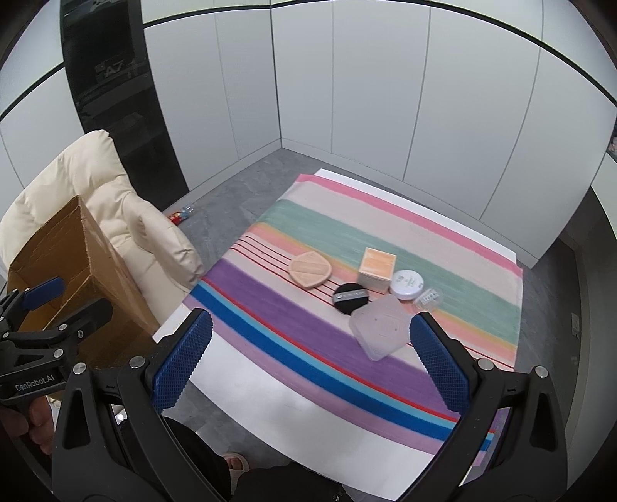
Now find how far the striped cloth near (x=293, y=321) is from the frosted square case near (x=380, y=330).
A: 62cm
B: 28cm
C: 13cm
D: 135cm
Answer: C
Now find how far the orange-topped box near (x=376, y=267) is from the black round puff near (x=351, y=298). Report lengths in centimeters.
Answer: 6cm
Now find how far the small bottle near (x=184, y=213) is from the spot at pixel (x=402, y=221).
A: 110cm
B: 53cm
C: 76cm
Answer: A
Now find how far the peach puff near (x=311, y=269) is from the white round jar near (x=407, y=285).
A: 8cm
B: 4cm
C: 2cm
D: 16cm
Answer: D
